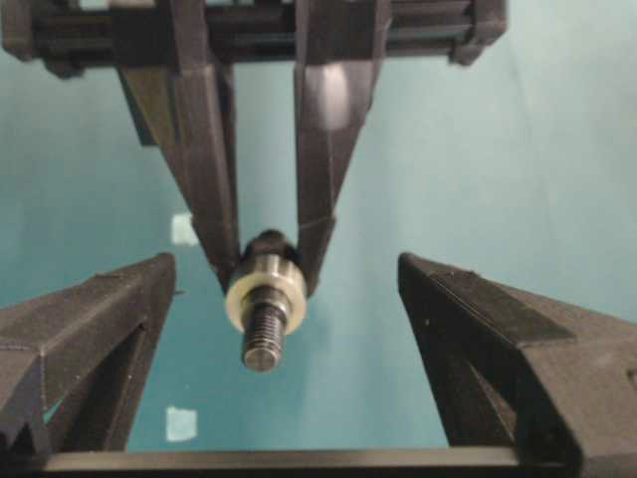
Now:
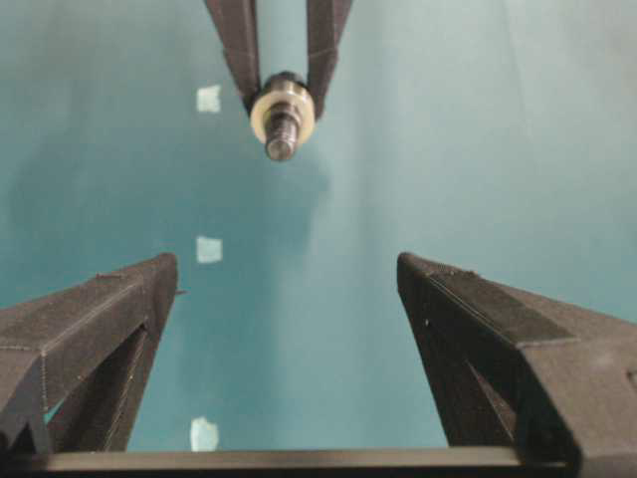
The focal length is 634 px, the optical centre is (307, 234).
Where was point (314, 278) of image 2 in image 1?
hidden
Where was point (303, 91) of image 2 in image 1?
[290, 268]
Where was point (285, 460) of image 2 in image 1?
on the gripper
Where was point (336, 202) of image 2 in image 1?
[334, 358]
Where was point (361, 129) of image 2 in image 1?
[363, 262]
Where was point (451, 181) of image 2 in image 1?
hidden
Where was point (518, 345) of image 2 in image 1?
on the gripper
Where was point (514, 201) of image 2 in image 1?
hidden
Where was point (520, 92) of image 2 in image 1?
[551, 210]
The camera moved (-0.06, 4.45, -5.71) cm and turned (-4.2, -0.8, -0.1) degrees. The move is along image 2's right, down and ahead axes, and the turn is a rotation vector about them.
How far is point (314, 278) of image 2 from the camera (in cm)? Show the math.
Match in image 1: hidden, so can't triangulate
Estimated depth ≈ 28.6 cm
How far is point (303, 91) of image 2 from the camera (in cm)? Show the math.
Match in image 1: (290, 268)
Lens distortion: small
Corrected for the turn = (290, 268) rotated by (4.2, 0.8, 0.1) degrees = (299, 221)
Disparity in y = 221 - 91 = 130 px
Pixels from centre = 221 - 234 = -13 px
Depth = (focal length × move down - pixels from centre × move ahead) / disparity = (634 × 4.45 - (-13) × (-5.71)) / 130 = (2821.3 - 74.23) / 130 = 2747.07 / 130 = 21.1 cm
